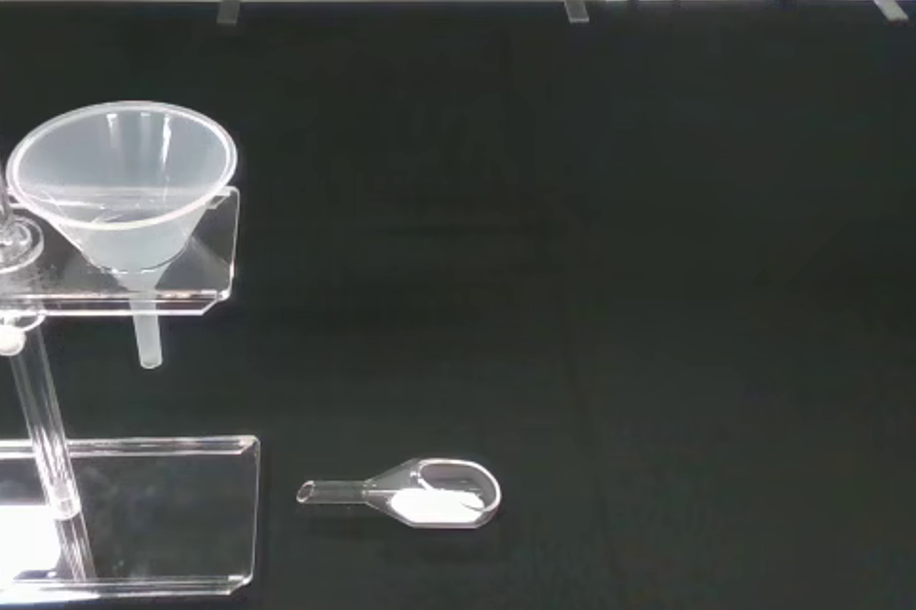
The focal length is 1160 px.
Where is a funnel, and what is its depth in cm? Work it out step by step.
Pixel: (126, 175)
Edges: (85, 256), (232, 145)
Span in pixels = sqrt((232 - 85)^2 + (256 - 145)^2) = 184 px
True span ≈ 7.4 cm
Distance = focal length * true span / span in pixels = 1160 * 7.4 / 184 = 46.7 cm
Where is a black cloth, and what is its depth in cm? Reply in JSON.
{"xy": [641, 261], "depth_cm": 78.0}
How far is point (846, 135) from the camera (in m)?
0.90
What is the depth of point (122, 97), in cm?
92.5
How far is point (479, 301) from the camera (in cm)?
74.6
